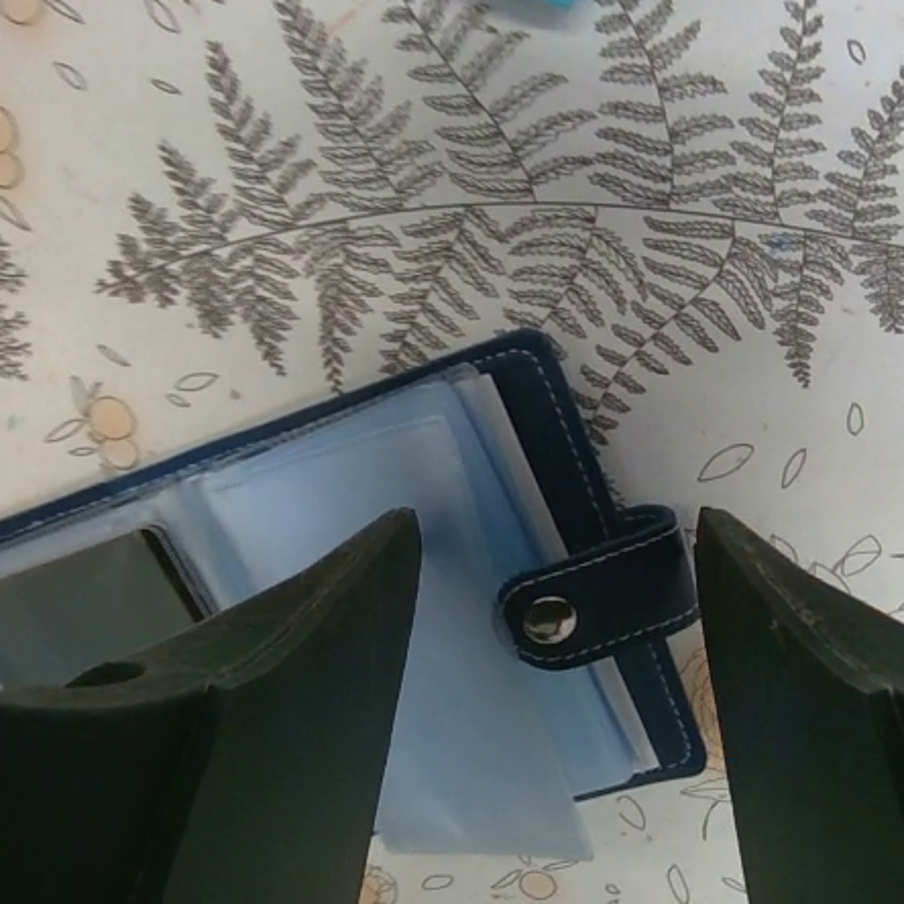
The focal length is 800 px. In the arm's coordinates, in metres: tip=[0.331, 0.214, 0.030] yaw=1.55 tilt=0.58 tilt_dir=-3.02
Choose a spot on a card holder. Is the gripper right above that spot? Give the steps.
Card holder: pixel (595, 609)
Going straight down, the gripper lands at: (559, 511)
Offset right in the image: about 0.008 m
Offset up in the image: about -0.014 m
Image right, in the arm's axes = (cos(yaw), sin(yaw)) = (cos(1.55), sin(1.55)) = (0.021, 1.000)
Image up, in the arm's axes = (-sin(yaw), cos(yaw)) = (-1.000, 0.021)
Move = offset right * image right + offset up * image up = 0.008 * (0.021, 1.000) + (-0.014) * (-1.000, 0.021) = (0.014, 0.008) m
Target = tip + move = (0.331, 0.214) + (0.014, 0.008) = (0.345, 0.222) m
Length of the move = sqrt(0.014^2 + 0.008^2) = 0.016 m
Lined up (within 0.02 m)? 0.016 < 0.02, so yes
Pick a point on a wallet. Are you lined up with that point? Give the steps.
Wallet: pixel (542, 699)
Going straight down, the gripper lands at: (559, 511)
Offset right in the image: about -0.002 m
Offset up in the image: about -0.040 m
Image right, in the arm's axes = (cos(yaw), sin(yaw)) = (cos(1.55), sin(1.55)) = (0.021, 1.000)
Image up, in the arm's axes = (-sin(yaw), cos(yaw)) = (-1.000, 0.021)
Move = offset right * image right + offset up * image up = -0.002 * (0.021, 1.000) + (-0.040) * (-1.000, 0.021) = (0.040, -0.003) m
Target = tip + move = (0.331, 0.214) + (0.040, -0.003) = (0.371, 0.211) m
Length of the move = sqrt(0.040^2 + (-0.003)^2) = 0.040 m
Lined up (within 0.02 m)? 0.040 >= 0.02, so no
